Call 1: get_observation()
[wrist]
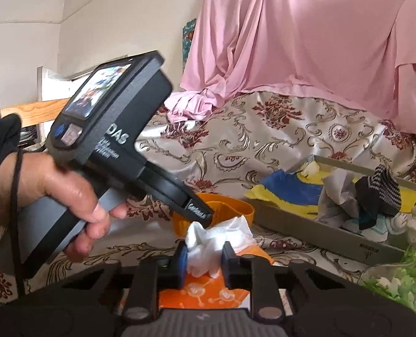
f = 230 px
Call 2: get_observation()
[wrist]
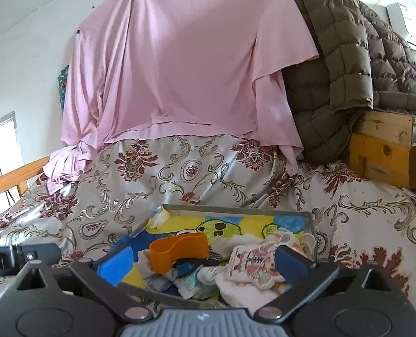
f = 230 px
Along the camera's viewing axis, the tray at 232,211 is 50 cm out.
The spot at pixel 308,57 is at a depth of 58 cm.
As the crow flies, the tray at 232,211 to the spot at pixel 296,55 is 52 cm.
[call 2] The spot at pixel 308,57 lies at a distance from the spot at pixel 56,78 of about 132 cm.
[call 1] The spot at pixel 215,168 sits 44 cm from the camera.
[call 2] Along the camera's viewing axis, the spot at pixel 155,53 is 94 cm out.
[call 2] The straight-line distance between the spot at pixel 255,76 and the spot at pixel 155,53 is 50 cm.
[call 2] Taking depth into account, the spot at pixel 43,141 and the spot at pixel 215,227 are 131 cm apart.
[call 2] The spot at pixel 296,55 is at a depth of 61 cm.
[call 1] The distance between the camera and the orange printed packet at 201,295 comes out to 12 cm.
